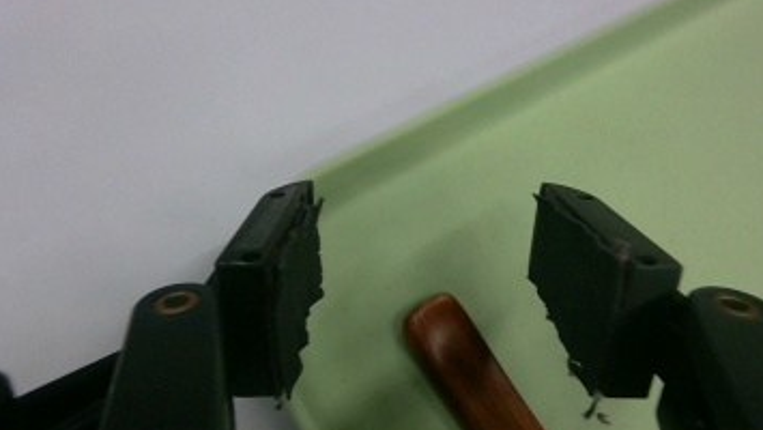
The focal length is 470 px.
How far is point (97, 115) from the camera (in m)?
0.15
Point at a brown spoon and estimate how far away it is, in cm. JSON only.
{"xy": [454, 355], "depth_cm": 11.1}
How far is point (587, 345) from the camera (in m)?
0.08
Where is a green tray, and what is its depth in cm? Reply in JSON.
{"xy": [675, 119], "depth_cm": 15.2}
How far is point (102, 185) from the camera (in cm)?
13.4
